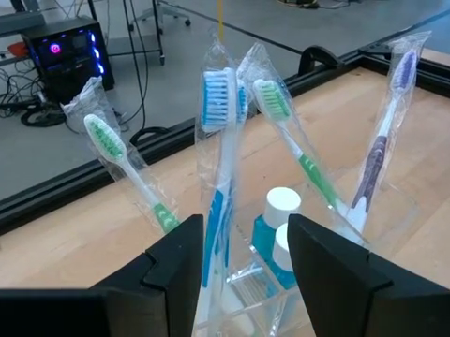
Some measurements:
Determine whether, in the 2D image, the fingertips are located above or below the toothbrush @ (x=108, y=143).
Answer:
In the 2D image, the fingertips are below the toothbrush @ (x=108, y=143).
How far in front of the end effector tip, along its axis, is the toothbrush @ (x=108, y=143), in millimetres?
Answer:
The toothbrush @ (x=108, y=143) is 65 mm ahead.
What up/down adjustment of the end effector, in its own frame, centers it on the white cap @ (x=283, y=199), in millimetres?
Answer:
It's 28 mm down in the gripper's frame.
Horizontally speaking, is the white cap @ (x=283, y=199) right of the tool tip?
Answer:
Yes.
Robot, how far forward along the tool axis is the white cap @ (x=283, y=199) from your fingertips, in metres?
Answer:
It's 0.08 m.
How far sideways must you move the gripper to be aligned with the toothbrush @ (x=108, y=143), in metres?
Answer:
Just about 0.07 m to the left.
